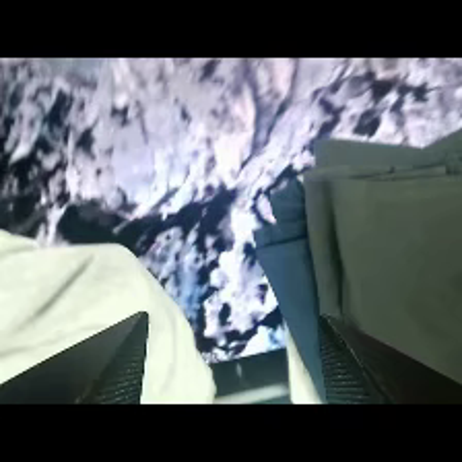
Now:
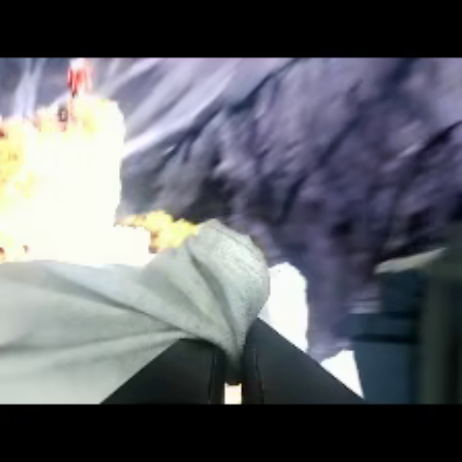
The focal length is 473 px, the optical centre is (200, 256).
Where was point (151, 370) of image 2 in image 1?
on the gripper
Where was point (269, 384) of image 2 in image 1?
on the gripper
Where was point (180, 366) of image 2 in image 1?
on the gripper
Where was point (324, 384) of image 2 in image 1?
on the gripper
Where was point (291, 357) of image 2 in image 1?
on the gripper
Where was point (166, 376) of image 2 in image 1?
on the gripper
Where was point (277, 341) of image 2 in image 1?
on the gripper
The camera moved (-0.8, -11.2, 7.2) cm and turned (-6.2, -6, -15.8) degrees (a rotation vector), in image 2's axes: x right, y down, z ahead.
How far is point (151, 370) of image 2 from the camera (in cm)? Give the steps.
Same point in image 1: it moves with the camera, so can't triangulate
Depth by eye ≈ 11.7 cm
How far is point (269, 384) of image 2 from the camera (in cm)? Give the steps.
Same point in image 1: it moves with the camera, so can't triangulate
Depth by eye ≈ 11.2 cm
